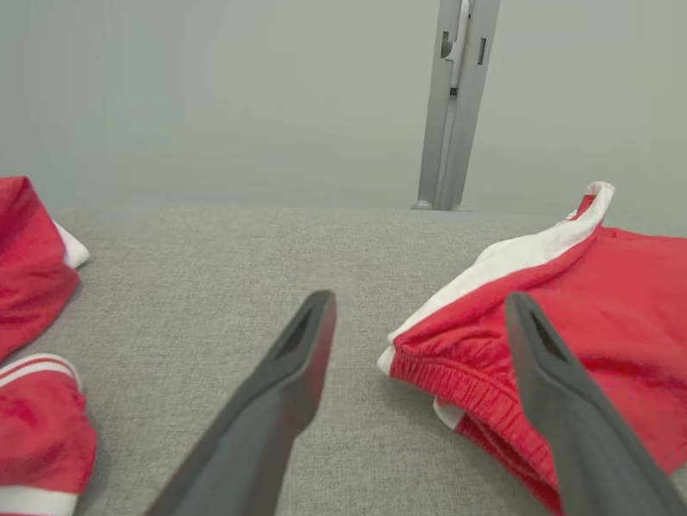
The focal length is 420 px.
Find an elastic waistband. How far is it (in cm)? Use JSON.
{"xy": [451, 383], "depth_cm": 18.1}
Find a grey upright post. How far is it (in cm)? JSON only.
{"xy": [465, 96], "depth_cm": 64.6}
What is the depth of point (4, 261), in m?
0.248
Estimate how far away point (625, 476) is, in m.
0.061
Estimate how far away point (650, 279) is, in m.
0.276
